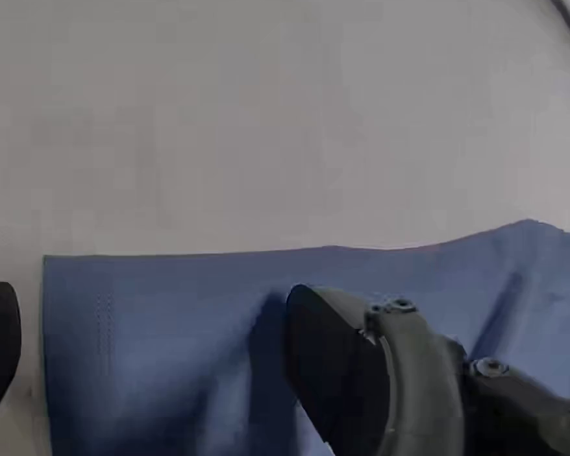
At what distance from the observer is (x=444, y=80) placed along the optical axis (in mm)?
237

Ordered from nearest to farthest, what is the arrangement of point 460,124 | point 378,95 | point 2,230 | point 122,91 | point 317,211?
point 2,230, point 122,91, point 317,211, point 378,95, point 460,124

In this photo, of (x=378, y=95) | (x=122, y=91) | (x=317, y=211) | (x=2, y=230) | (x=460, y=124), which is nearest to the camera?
(x=2, y=230)

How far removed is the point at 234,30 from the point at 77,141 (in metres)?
0.091

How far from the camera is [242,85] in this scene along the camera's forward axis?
0.145 metres

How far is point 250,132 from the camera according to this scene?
0.464ft

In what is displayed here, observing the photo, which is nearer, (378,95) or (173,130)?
(173,130)

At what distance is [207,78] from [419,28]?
194 millimetres

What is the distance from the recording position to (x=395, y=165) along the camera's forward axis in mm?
181

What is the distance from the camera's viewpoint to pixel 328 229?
0.490ft

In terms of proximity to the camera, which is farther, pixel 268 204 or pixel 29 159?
pixel 268 204

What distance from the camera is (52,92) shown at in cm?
10.3

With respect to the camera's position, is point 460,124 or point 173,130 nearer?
point 173,130

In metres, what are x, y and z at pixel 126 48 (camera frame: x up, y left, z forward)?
(0.069, 0.059, 0.121)

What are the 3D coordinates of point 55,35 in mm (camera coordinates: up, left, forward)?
(72, 85, 106)

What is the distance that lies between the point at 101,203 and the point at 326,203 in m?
0.087

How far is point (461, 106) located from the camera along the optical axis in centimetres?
23.9

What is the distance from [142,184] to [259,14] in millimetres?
110

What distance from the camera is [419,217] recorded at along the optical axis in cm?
18.1

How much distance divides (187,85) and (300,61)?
0.063 meters

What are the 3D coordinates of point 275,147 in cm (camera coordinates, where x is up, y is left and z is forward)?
(3.2, 0.3, 14.6)

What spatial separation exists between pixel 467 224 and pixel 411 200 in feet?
0.166

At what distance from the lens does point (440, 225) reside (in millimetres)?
189
